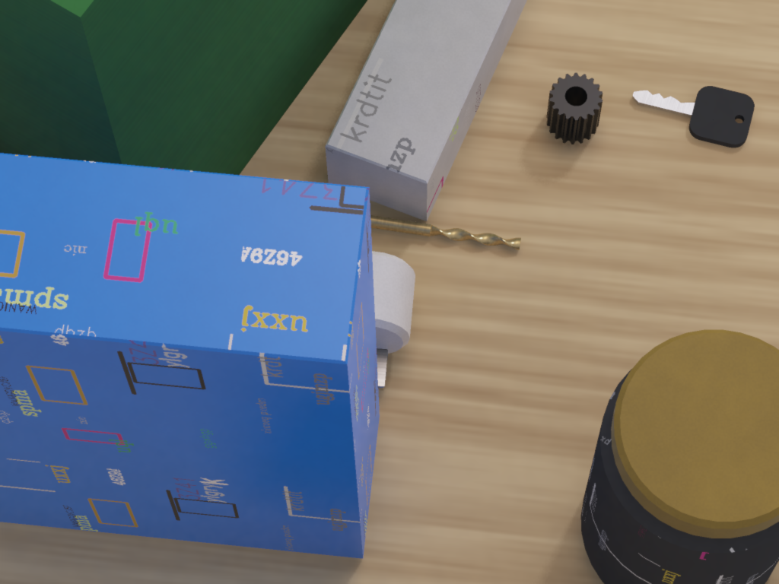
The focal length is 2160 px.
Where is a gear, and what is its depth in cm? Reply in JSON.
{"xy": [574, 108], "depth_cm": 89.3}
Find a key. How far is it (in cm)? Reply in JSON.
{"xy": [709, 113], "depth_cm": 91.3}
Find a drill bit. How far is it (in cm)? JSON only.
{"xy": [436, 231], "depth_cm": 89.2}
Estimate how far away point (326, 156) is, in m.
0.88
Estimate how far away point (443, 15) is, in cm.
89.3
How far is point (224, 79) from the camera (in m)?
0.83
